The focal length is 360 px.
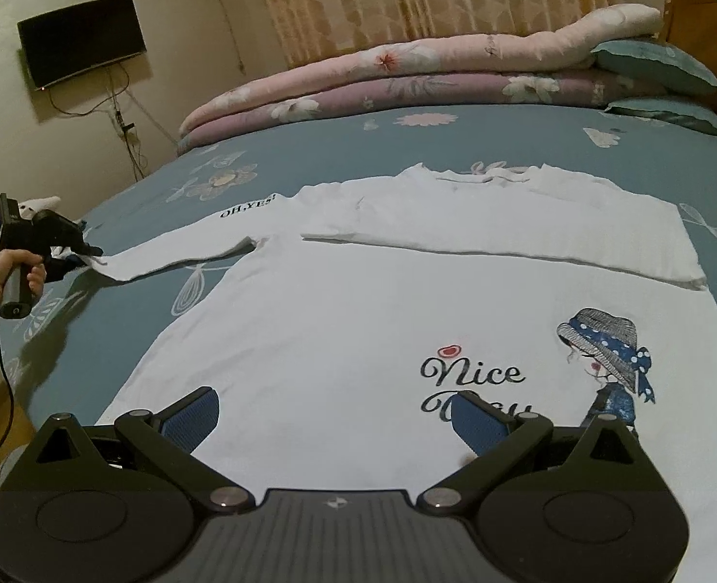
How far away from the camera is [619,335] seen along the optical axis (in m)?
0.193

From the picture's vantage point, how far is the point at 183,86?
1811mm

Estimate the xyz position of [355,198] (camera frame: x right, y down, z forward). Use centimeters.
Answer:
(-0.3, -11.6, 44.2)

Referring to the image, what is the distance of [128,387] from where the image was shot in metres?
0.251

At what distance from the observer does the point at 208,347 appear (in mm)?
271

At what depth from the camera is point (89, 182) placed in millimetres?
1385

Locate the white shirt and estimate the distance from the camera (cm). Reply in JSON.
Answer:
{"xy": [349, 324], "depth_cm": 26.1}

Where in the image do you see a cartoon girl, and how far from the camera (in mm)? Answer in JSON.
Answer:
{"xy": [606, 358], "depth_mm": 184}

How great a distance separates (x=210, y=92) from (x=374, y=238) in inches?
91.50

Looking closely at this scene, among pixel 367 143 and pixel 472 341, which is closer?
pixel 472 341

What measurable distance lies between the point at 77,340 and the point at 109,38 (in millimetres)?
1885

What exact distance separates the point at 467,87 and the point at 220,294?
2.926 feet

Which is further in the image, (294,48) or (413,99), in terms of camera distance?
(294,48)

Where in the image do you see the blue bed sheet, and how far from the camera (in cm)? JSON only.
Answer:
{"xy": [518, 135], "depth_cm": 56.5}

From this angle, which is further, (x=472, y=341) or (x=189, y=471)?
(x=472, y=341)

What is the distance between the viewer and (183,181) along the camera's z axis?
820 millimetres

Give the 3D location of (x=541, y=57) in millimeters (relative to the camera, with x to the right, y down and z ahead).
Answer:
(495, -625, 722)

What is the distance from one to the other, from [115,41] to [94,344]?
1.924 m

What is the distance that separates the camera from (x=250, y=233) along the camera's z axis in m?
0.424

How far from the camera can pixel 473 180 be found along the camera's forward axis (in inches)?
16.58

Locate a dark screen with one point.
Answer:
(82, 38)
